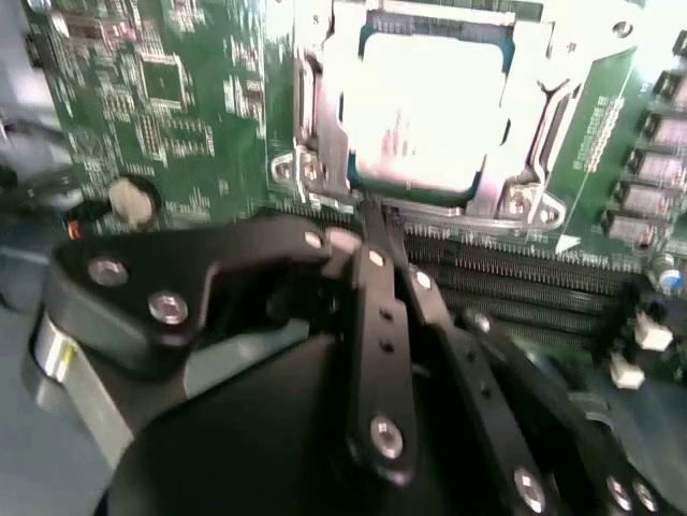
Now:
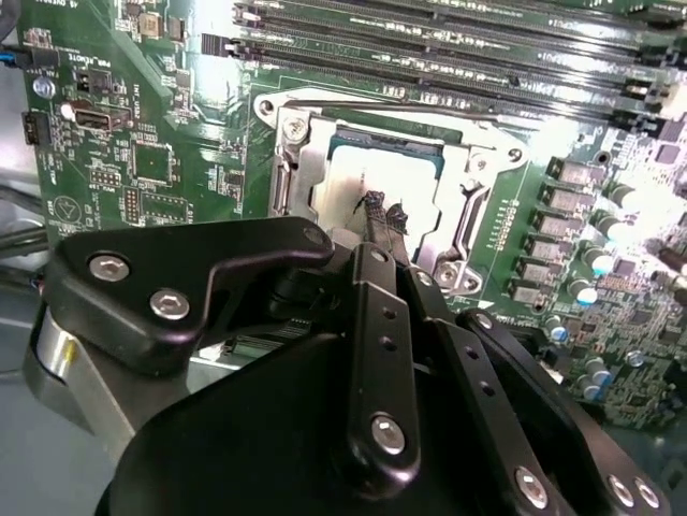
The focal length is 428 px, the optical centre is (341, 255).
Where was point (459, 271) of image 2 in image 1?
[535, 200]
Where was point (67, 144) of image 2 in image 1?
[74, 69]
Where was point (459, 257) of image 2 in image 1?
[535, 180]
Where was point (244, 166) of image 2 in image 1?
[262, 77]
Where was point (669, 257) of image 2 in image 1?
out of view
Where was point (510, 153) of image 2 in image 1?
[615, 28]
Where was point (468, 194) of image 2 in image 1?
[549, 93]
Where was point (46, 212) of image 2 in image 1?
[70, 149]
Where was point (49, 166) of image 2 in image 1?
[63, 96]
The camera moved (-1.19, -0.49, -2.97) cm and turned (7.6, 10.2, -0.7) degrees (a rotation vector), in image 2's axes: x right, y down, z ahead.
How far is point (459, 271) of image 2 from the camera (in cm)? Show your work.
In image 1: (535, 200)
Lens distortion: small
With the camera's turn undone = (535, 200) rotated by (-7.6, -10.2, 0.7) degrees = (448, 261)
Shift in x = 448 − 459 = -11 px
Pixels from centre = 448 − 341 = 107 px
Depth = (focal length × move right − pixels from centre × move ahead) ÷ shift = (428 × (-1.19) − 107 × (-2.97)) ÷ (-11) = (-509.32 − (-317.79)) ÷ (-11) = -191.53 ÷ (-11) = 17.4 cm
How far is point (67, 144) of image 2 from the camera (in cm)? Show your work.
In image 1: (74, 69)
Lens distortion: small
With the camera's turn undone = (74, 69) rotated by (-7.6, -10.2, 0.7) degrees = (-26, 109)
Shift in x = -26 − 67 = -93 px
Pixels from centre = -26 − 341 = -367 px
Depth = (focal length × move right − pixels from centre × move ahead) ÷ shift = (428 × (-1.19) − (-367) × (-2.97)) ÷ (-93) = (-509.32 − 1089.99) ÷ (-93) = -1599.31 ÷ (-93) = 17.2 cm
